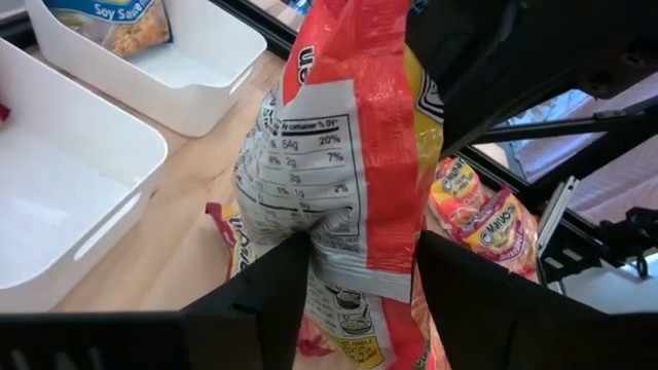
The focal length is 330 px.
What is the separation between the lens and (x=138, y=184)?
0.747ft

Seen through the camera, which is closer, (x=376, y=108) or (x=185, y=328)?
(x=185, y=328)

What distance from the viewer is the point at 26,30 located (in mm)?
320

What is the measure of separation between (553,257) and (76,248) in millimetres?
819

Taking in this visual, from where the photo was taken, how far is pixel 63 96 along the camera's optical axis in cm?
24.8

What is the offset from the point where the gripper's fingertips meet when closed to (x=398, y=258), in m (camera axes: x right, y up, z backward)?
(0.009, -0.001, 0.014)

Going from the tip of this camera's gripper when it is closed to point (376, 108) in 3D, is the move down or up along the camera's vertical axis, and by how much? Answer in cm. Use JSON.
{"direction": "up", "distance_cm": 3.8}

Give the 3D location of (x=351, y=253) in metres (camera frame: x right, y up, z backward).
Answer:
(0.006, -0.019, -0.099)

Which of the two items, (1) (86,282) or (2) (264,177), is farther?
(1) (86,282)

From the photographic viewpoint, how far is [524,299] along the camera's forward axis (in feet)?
0.205

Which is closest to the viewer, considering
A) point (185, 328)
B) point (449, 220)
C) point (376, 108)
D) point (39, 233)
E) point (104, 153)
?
point (185, 328)

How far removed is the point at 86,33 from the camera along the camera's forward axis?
1.025ft

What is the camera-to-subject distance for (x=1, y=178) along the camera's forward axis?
0.250 meters

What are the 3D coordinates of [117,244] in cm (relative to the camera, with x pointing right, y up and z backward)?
(-17.5, -4.5, -26.8)

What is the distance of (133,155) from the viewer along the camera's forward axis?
26.9 centimetres

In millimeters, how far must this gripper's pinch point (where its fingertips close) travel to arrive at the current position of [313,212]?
24

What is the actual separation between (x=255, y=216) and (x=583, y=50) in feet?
0.328

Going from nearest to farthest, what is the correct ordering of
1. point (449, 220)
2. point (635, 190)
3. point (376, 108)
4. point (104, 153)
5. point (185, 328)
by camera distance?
1. point (185, 328)
2. point (376, 108)
3. point (104, 153)
4. point (449, 220)
5. point (635, 190)

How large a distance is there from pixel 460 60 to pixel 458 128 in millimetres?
20

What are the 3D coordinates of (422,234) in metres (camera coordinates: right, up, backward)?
(0.028, -0.014, -0.102)

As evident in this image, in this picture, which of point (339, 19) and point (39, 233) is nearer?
point (339, 19)

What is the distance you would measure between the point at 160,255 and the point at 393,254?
0.812ft

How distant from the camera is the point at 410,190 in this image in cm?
8.9

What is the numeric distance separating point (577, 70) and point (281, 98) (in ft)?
0.258

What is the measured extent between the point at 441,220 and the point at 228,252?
0.309 m

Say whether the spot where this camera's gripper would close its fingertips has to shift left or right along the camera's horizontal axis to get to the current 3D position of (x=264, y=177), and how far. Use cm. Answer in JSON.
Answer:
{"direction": "left", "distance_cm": 3.0}

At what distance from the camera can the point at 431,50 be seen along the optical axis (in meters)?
0.101
